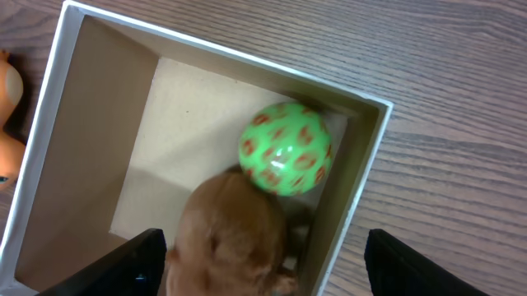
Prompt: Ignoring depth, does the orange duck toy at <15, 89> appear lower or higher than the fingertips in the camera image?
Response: Higher.

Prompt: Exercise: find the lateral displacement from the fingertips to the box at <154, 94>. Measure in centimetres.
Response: 10.1 centimetres left.

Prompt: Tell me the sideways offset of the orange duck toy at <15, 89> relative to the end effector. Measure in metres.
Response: 0.231 metres left.

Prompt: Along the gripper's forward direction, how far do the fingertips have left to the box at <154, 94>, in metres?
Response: 0.175 metres.

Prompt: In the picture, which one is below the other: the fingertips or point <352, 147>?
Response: The fingertips.

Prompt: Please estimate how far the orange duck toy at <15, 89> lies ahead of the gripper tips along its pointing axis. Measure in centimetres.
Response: 17.4 centimetres.

